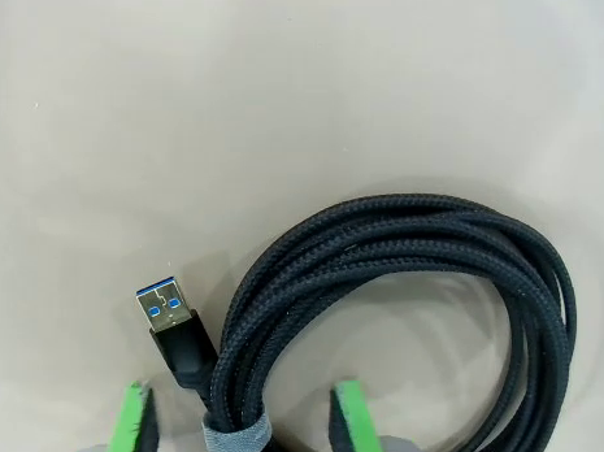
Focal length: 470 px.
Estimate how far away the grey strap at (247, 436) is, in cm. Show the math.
Physical size ~ 2.0 cm
Edge pixels: (206, 438), (271, 436)
Apparent size = sqrt((271 - 206)**2 + (438 - 436)**2) = 65 px
Depth = focal length * physical size / apparent size = 470 * 2.0 / 65 = 14.5 cm
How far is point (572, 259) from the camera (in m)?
0.139
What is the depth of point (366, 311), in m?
0.144
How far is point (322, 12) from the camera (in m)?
0.117
